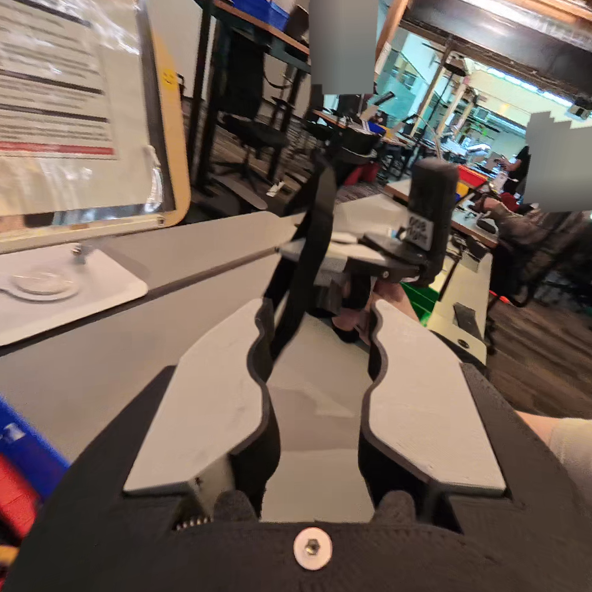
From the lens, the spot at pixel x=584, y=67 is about 456.6 cm away.
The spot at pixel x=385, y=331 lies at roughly 10.4 cm from the camera.
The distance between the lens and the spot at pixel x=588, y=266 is 363.8 cm.
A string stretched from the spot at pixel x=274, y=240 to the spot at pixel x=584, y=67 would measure 636.5 cm.
